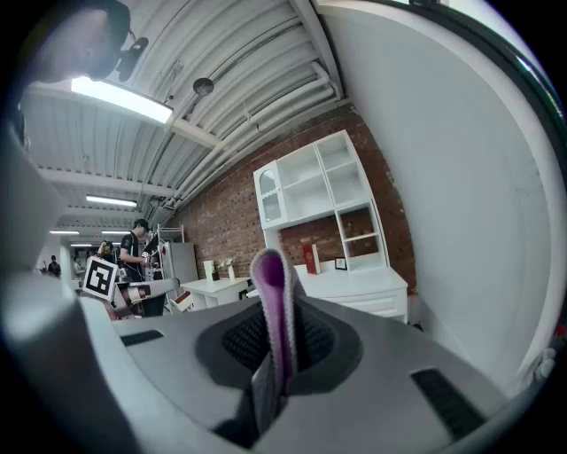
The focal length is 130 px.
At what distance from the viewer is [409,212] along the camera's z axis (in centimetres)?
88.6

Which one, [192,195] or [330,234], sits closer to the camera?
[330,234]

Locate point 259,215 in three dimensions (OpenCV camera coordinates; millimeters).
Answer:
(-350, -147, 1743)

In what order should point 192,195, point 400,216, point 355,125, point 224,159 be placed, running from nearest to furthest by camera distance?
point 400,216
point 355,125
point 224,159
point 192,195

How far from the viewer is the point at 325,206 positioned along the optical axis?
126.4 cm

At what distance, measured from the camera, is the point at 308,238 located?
1408 mm

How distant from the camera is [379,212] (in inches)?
43.13

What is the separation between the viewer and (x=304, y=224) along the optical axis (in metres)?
1.438

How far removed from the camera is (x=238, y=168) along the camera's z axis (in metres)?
2.007

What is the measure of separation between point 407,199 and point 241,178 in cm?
207.9

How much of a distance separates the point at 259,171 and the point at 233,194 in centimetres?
84.9

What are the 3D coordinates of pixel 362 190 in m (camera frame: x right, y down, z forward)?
(0.685, -0.327, 1.072)

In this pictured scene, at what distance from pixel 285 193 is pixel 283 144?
861mm

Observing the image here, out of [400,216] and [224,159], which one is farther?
[224,159]

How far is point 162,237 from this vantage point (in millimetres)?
2917

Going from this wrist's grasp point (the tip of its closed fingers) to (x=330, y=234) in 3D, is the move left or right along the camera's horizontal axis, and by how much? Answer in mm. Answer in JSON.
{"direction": "right", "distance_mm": 462}

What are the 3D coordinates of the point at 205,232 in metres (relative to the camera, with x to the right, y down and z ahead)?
(-1.527, 0.110, 2.345)

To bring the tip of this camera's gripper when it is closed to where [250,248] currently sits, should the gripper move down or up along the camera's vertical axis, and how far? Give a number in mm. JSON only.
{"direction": "down", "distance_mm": 245}

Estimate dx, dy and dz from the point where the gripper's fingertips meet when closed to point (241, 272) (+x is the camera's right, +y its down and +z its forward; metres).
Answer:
(-0.642, 0.617, 1.748)

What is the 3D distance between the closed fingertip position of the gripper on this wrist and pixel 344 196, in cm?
126.2

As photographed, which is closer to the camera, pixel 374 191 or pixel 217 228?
pixel 374 191

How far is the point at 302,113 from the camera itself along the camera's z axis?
1359 mm

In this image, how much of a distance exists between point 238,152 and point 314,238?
1720mm

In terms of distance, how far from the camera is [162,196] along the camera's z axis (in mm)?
2396

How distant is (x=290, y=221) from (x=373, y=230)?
782 mm

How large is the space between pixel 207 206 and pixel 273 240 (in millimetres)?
1767

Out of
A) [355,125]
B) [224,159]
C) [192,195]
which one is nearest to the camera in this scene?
[355,125]
